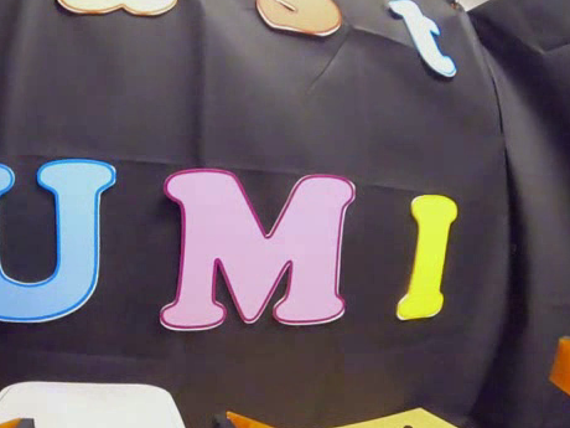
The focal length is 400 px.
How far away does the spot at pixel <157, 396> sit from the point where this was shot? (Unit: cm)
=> 41.3 cm
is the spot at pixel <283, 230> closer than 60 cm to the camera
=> no
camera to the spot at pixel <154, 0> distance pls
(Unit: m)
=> 0.656 m
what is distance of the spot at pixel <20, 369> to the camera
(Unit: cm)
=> 54.8 cm
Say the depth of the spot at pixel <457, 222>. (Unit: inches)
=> 35.9 in
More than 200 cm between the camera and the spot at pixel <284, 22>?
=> no
